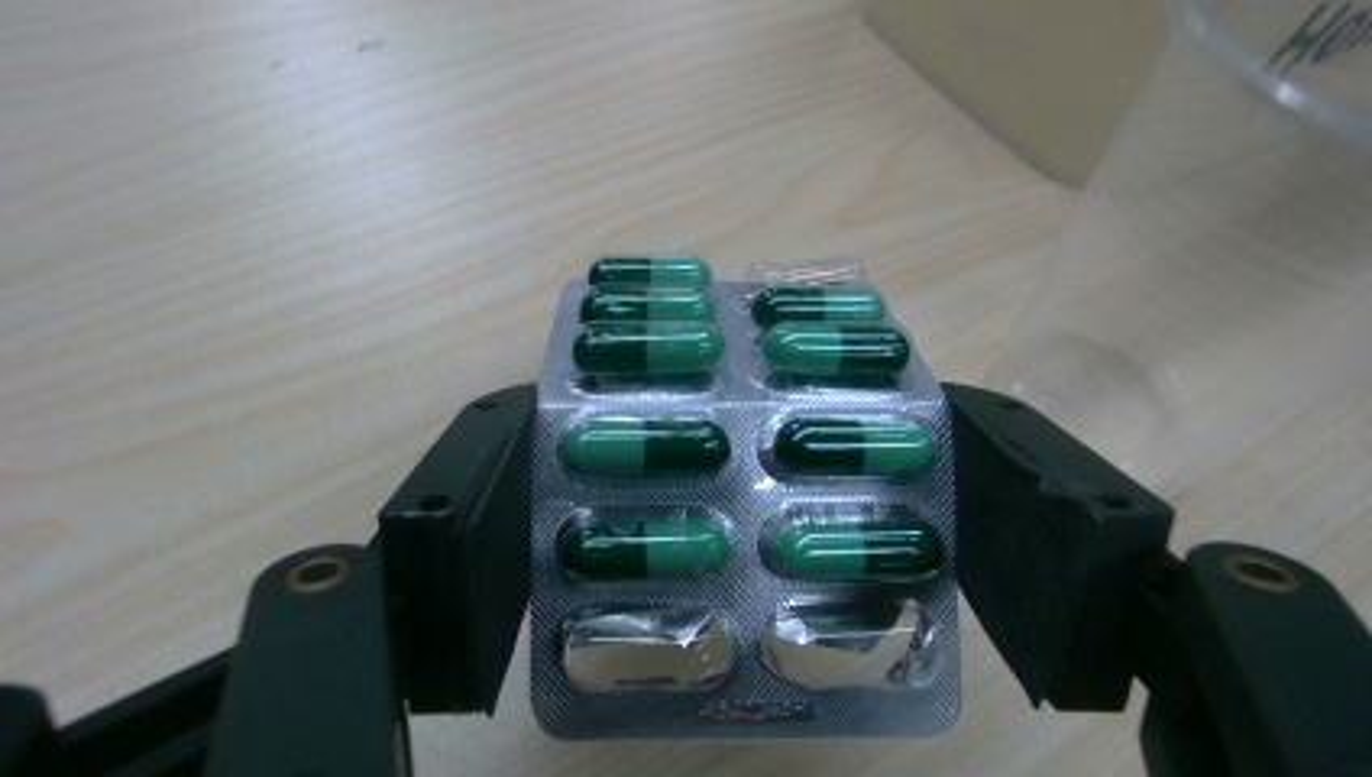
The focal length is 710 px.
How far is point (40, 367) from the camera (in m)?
0.165
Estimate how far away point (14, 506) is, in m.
0.146
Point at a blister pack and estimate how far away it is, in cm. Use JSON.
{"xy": [745, 607], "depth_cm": 8.6}
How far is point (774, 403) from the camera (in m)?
0.092
